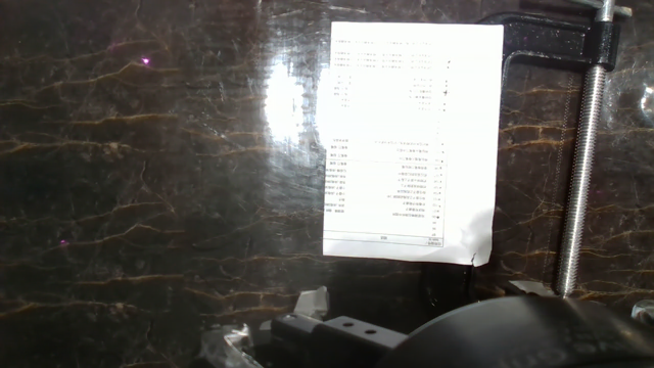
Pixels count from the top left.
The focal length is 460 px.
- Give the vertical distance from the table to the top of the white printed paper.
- about 0.7 inches
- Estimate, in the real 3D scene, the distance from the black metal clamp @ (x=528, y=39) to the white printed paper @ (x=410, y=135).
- about 5.2 inches
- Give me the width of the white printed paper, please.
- about 6.1 inches
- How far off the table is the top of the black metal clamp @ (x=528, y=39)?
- about 1.0 inches
